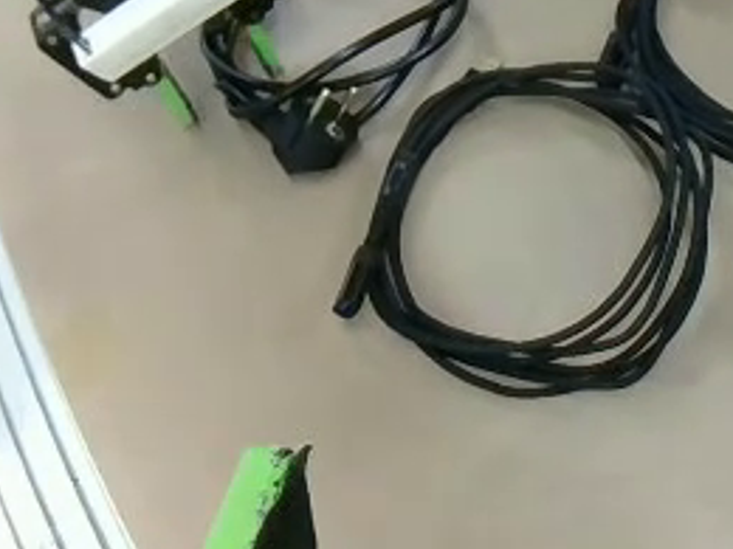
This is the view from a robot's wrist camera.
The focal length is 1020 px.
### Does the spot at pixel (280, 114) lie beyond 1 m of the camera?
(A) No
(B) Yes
A

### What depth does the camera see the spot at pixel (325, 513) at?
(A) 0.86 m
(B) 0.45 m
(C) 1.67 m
B

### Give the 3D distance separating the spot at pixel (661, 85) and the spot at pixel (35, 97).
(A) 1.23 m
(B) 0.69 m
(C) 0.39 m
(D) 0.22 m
C

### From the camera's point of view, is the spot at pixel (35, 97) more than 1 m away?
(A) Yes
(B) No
B

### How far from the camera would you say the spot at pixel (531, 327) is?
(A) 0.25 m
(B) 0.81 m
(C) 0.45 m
C

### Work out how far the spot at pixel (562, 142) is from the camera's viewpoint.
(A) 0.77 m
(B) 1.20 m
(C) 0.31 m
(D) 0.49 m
D

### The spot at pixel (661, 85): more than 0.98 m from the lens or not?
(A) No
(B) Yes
A

